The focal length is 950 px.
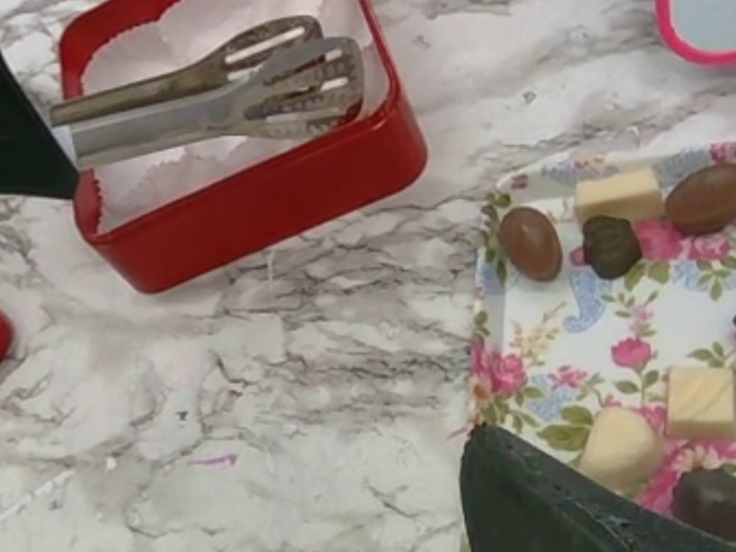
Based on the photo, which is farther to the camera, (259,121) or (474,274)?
(474,274)

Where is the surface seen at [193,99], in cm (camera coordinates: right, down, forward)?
(-7.8, -7.9, 42.3)

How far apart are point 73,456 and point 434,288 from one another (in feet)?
0.691

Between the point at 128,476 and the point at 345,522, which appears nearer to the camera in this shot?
the point at 345,522

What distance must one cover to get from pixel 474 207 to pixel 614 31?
0.119 m

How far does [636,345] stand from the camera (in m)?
0.427

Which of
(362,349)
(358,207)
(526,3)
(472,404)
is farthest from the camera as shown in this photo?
(526,3)

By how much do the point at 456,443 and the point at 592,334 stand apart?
0.076 metres

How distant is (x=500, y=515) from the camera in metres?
0.132

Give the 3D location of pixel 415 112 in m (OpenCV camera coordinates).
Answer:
(0.024, -0.089, 0.536)

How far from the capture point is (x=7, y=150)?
368 millimetres

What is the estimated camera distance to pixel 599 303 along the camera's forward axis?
442 mm

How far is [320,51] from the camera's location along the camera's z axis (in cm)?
44.4

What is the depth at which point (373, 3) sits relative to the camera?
58.8 cm

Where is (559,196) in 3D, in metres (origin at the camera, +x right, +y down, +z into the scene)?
(0.089, -0.038, 0.476)

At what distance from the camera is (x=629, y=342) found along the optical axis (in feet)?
1.406

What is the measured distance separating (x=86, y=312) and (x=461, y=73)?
9.84 inches

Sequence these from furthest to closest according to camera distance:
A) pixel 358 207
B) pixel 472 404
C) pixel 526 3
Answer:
pixel 526 3, pixel 358 207, pixel 472 404

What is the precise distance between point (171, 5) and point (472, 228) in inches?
9.93

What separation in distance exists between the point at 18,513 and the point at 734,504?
0.343 m

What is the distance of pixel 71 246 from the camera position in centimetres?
57.0

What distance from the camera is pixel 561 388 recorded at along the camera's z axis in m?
0.428
